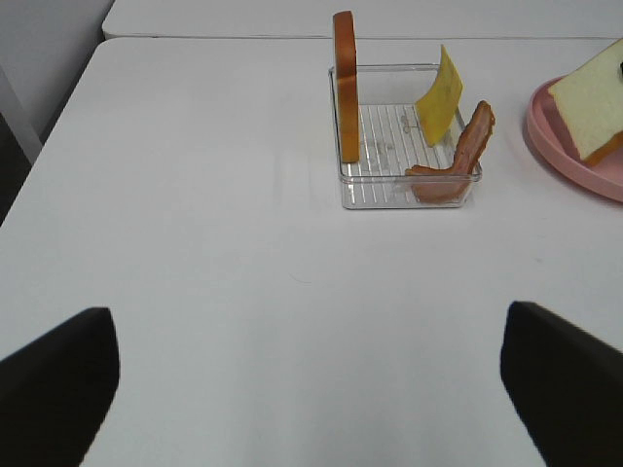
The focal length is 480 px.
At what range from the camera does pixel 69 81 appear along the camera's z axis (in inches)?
25.23

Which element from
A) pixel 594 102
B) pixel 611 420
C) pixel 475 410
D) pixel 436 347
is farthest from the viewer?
pixel 594 102

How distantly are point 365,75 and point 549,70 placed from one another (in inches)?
10.37

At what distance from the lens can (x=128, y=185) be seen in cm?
49.4

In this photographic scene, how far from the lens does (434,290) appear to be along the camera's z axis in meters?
0.417

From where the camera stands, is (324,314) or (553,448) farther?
(324,314)

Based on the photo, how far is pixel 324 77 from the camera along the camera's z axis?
0.629 metres

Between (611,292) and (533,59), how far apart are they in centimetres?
37.1

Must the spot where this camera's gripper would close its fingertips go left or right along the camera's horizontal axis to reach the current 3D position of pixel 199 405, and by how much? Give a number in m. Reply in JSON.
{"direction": "left", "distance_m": 0.080}

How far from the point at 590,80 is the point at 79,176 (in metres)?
0.548

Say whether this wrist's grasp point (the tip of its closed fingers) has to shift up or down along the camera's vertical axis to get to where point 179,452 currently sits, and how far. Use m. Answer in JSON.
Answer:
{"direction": "down", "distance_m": 0.131}

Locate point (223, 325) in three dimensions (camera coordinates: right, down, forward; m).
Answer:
(-0.070, 0.092, 0.391)

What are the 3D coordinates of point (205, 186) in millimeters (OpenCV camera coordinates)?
(-107, -27, 495)

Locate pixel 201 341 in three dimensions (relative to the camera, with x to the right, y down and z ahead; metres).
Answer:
(-0.085, 0.102, 0.382)

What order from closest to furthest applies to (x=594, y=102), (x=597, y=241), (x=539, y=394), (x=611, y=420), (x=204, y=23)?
(x=611, y=420) → (x=539, y=394) → (x=597, y=241) → (x=594, y=102) → (x=204, y=23)

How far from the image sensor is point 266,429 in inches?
13.30

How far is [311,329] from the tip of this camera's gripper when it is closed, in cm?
27.7

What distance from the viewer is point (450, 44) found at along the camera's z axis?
2.254ft

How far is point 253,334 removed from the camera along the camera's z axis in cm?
38.6

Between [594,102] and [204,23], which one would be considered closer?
[594,102]

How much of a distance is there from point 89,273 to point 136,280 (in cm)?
4.3

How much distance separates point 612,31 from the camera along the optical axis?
71.6 cm

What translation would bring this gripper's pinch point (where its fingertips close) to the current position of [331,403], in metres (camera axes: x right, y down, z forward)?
(0.016, 0.107, 0.230)

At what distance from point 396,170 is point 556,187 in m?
0.164

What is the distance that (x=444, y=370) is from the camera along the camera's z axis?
36.9cm

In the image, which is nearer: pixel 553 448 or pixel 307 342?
pixel 553 448

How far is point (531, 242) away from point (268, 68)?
39.0cm
